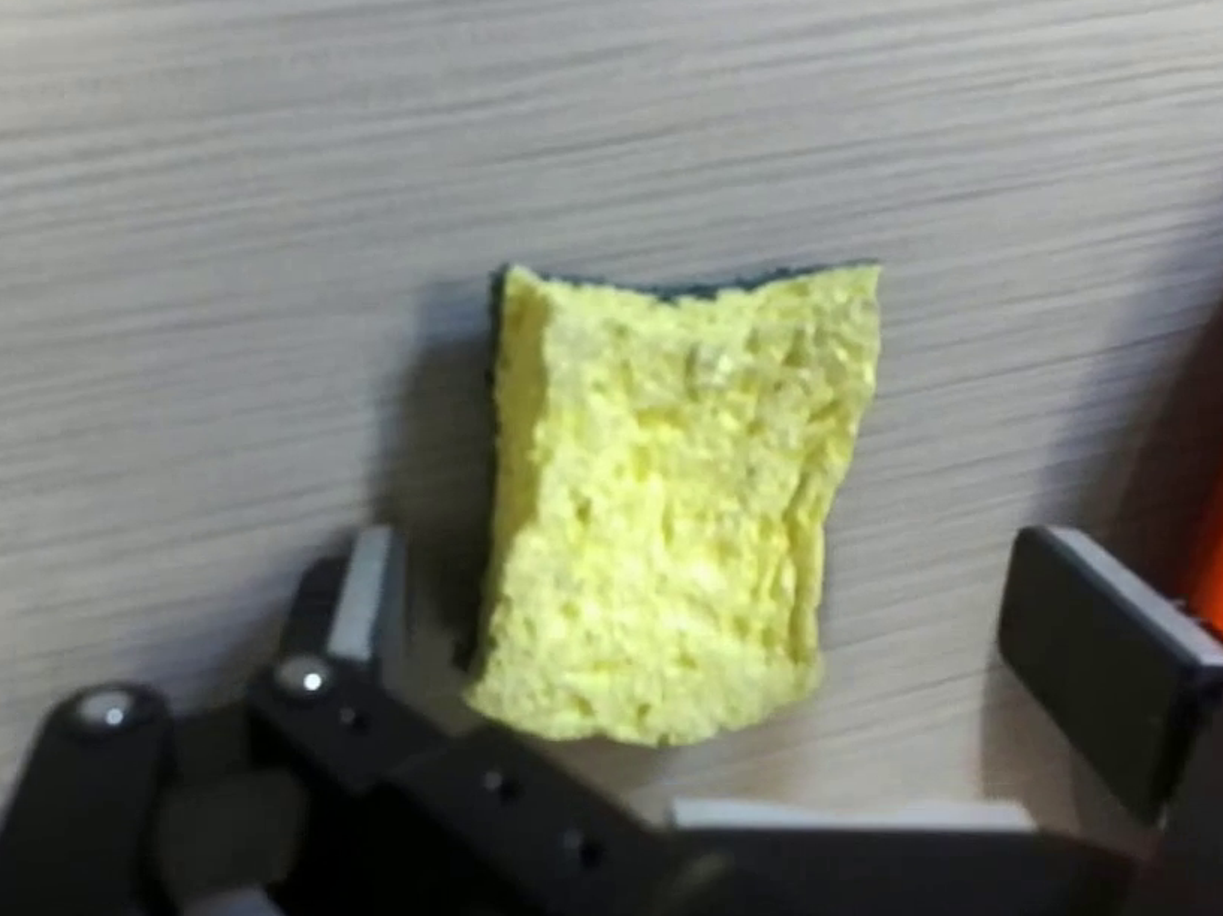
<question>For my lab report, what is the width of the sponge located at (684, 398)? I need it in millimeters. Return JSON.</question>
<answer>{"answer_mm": 45}</answer>
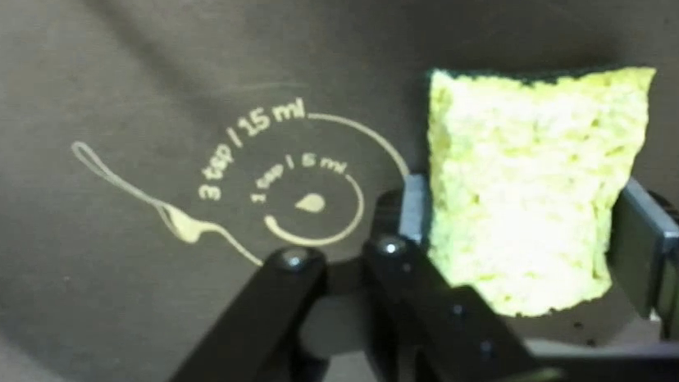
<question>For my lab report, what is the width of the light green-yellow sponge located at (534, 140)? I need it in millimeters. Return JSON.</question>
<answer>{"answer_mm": 46}</answer>
